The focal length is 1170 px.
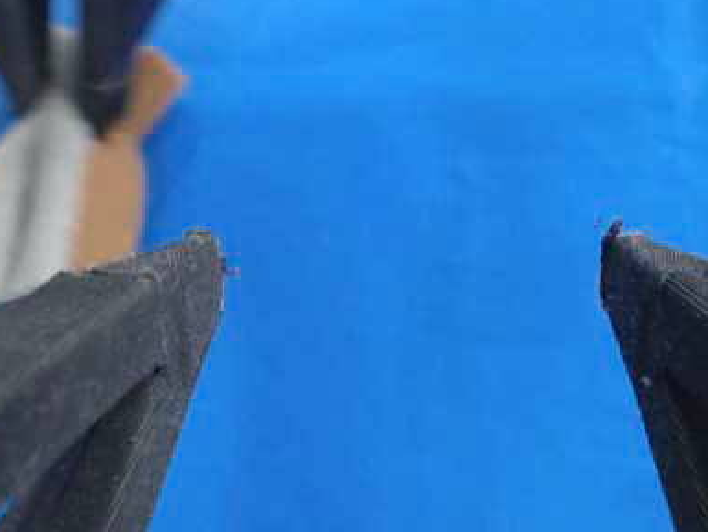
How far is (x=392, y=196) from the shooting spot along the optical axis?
367 mm

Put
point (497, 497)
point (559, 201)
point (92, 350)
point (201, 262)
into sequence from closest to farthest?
1. point (92, 350)
2. point (201, 262)
3. point (497, 497)
4. point (559, 201)

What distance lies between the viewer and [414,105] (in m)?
0.382

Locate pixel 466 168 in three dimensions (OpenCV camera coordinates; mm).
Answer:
(36, -31, 369)

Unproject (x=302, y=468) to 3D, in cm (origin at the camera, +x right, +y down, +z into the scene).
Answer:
(-1.4, 5.6, 32.8)

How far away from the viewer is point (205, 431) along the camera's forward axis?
336 millimetres

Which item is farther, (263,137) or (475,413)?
(263,137)

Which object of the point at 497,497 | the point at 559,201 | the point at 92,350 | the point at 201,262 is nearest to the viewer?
the point at 92,350

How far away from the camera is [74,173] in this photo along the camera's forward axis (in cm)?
32.2

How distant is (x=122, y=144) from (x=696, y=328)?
24.2 centimetres

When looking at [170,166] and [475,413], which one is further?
[170,166]

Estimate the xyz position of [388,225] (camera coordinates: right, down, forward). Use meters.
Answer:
(0.011, -0.013, 0.362)

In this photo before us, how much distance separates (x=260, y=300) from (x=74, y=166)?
69 millimetres

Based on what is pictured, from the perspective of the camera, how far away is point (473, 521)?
0.316m

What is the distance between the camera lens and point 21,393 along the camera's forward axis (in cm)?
10.4

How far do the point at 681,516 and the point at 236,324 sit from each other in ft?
0.749

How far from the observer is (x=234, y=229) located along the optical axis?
1.205ft

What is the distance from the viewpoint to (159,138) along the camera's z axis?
386mm

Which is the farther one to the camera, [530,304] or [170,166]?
[170,166]

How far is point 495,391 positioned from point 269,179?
0.101 m

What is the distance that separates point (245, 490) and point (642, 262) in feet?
0.665

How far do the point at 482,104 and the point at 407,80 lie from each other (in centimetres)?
2.7

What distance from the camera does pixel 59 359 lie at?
11.2 cm
